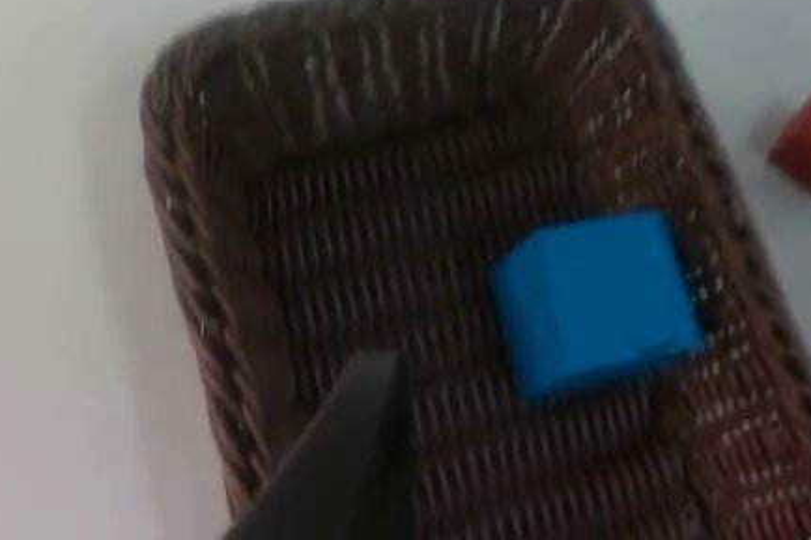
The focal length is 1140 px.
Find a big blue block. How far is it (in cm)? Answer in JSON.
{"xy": [591, 296], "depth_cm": 38.5}
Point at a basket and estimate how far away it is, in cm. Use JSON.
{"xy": [354, 148], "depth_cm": 44.9}
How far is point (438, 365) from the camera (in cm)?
42.3
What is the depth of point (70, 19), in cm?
45.7
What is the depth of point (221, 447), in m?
0.345
